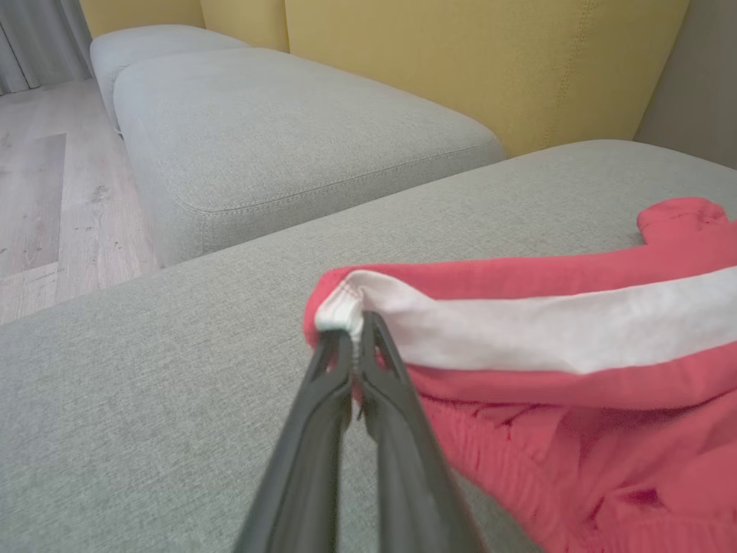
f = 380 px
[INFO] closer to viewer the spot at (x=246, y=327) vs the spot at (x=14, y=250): spot at (x=246, y=327)
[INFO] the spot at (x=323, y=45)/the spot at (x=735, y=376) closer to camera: spot at (x=735, y=376)
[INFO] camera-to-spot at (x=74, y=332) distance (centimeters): 23.0
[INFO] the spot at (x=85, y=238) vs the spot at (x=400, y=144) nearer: spot at (x=400, y=144)
